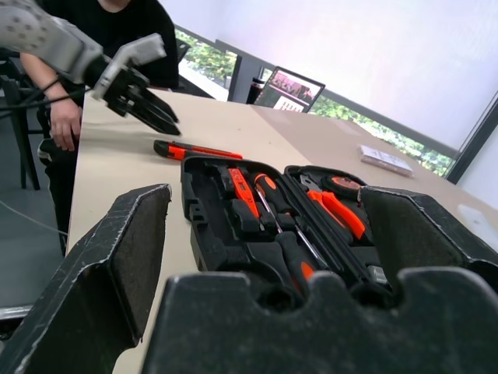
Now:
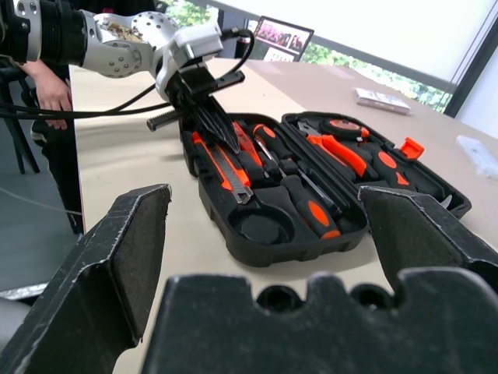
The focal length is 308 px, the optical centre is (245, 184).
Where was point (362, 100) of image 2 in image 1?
[365, 158]
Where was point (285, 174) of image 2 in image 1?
[281, 229]
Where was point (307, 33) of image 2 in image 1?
[318, 87]
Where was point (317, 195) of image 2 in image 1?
[311, 255]
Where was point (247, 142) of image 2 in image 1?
[247, 190]
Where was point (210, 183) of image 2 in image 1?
[203, 231]
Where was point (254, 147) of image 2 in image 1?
[253, 197]
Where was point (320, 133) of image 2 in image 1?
[321, 189]
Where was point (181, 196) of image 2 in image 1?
[173, 240]
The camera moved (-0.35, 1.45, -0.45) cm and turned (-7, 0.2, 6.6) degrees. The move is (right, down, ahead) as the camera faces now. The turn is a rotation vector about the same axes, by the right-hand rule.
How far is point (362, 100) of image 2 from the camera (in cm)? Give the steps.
Same point in image 1: (365, 158)
Lens distortion: small
Corrected for the turn = (365, 158) rotated by (7, -0.2, -6.6) degrees = (360, 106)
Disparity in y = 106 - 100 = 6 px, too small to triangulate
Estimated depth ≈ 68.2 cm
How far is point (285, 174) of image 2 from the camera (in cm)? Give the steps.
Same point in image 1: (281, 229)
Lens distortion: small
Corrected for the turn = (281, 229) rotated by (7, -0.2, -6.6) degrees = (282, 187)
Disparity in y = 187 - 174 = 13 px
Pixels from centre = 187 - 184 = 3 px
Depth = (focal length · move down - pixels from centre · move ahead) / disparity = (308 · 1.45 - 3 · (-0.45)) / 13 = (446.6 - (-1.35)) / 13 = 447.95 / 13 = 34.5 cm
